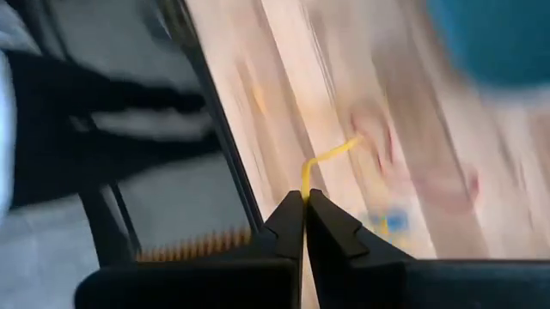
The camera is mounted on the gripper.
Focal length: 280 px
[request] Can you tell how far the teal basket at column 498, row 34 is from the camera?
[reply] Roughly 23.6 centimetres.
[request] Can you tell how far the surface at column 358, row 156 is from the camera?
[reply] Roughly 29.9 centimetres.
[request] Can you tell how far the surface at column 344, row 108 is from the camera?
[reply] Roughly 29.8 centimetres.
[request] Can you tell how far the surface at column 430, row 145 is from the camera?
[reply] Roughly 26.9 centimetres.
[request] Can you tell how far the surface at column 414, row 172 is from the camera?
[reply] Roughly 27.9 centimetres.
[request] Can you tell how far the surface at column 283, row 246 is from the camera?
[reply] Roughly 6.4 centimetres.
